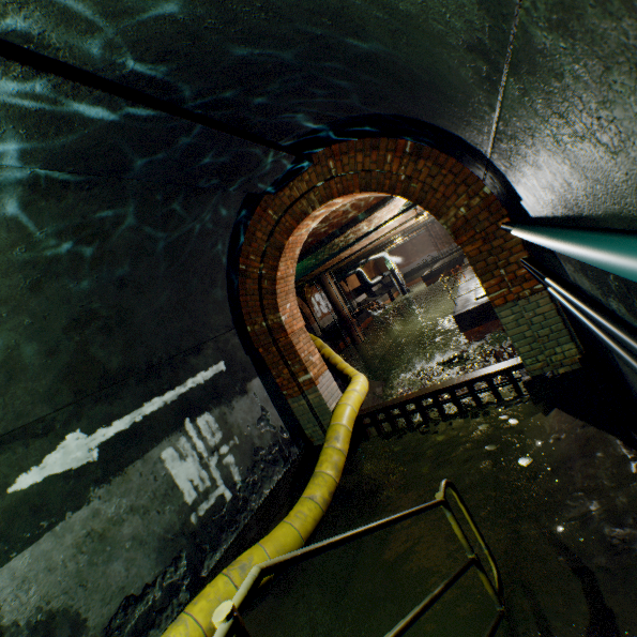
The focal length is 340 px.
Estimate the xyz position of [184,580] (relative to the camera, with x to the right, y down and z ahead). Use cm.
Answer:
(-152, 298, 382)

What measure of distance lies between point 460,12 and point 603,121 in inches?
19.9

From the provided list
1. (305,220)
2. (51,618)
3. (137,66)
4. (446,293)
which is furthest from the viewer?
(446,293)

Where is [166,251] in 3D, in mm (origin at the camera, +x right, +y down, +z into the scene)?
(-1969, -868, 4410)

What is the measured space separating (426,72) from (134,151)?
2358 millimetres

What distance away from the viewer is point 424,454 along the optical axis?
5432mm

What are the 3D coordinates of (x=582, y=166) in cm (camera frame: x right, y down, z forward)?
(79, -45, 104)

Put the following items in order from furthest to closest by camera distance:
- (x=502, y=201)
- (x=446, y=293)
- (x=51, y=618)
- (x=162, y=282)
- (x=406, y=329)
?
(x=406, y=329), (x=446, y=293), (x=162, y=282), (x=502, y=201), (x=51, y=618)

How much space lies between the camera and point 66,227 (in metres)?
3.15

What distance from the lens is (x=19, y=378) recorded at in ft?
10.4

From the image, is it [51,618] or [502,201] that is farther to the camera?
[502,201]

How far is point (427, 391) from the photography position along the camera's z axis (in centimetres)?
574

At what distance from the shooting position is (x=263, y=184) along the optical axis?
15.9ft

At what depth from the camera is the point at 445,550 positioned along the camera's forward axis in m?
3.56

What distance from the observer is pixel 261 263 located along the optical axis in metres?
5.96

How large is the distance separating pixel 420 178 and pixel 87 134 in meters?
3.71

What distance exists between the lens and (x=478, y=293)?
13172 millimetres

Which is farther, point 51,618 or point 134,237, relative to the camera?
point 134,237

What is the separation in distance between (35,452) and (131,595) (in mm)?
1723

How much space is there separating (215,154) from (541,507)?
4.73 m

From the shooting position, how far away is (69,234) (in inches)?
126

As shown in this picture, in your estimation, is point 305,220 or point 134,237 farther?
point 305,220

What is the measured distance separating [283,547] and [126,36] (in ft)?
16.1
